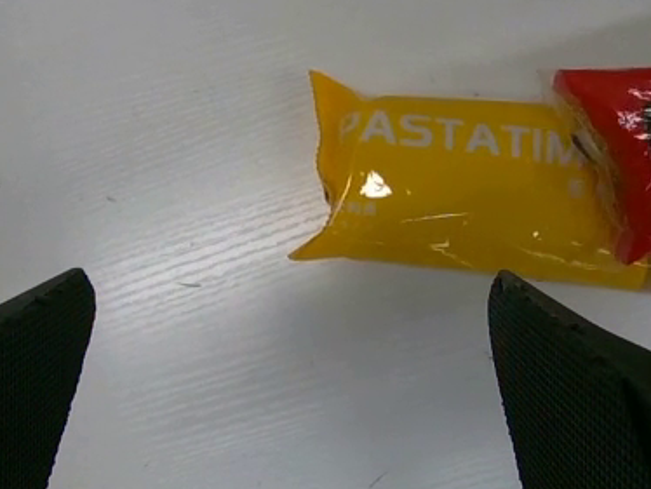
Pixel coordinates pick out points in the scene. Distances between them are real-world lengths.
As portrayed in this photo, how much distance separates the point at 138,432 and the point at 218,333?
0.199 ft

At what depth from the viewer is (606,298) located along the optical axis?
324 millimetres

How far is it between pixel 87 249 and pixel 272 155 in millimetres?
100

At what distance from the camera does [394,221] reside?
296 mm

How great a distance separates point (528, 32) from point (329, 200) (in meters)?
0.130

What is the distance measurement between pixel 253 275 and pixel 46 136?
0.404 feet

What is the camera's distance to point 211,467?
328 mm

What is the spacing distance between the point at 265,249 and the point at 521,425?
0.214 m

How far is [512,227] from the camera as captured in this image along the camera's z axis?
0.972 feet

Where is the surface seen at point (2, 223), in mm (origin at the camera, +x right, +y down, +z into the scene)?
(-158, -10, 330)

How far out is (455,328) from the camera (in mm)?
326

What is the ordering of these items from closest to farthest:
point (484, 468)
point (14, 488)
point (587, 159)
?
point (14, 488)
point (587, 159)
point (484, 468)

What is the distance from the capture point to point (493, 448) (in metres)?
0.325

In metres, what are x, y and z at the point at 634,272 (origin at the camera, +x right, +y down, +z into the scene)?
(0.134, 0.012, 0.300)

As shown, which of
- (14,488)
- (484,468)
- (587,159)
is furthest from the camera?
(484,468)

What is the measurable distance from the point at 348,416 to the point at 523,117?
0.523 ft

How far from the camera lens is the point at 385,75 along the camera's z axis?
1.072ft

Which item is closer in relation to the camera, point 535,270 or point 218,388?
point 535,270

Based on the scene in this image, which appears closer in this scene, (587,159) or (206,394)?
(587,159)

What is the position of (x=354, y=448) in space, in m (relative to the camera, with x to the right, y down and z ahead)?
(0.013, 0.095, 0.326)

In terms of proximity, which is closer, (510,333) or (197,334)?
(510,333)

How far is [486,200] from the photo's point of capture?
0.294 metres

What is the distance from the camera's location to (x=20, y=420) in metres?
0.113
